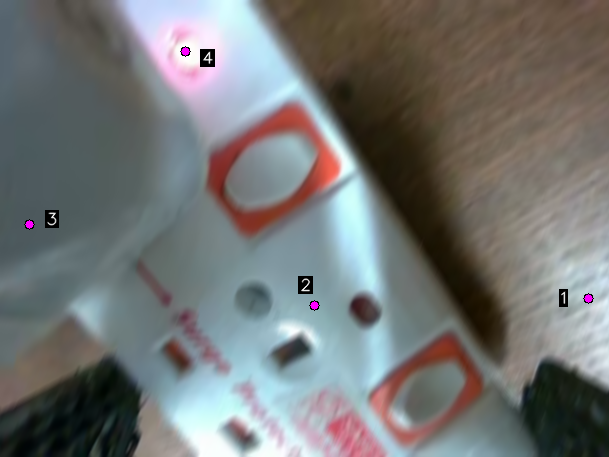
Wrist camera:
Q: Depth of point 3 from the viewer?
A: 4.7 cm
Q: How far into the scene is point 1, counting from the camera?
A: 9.4 cm
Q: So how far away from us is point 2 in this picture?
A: 7.8 cm
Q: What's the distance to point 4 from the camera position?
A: 7.0 cm
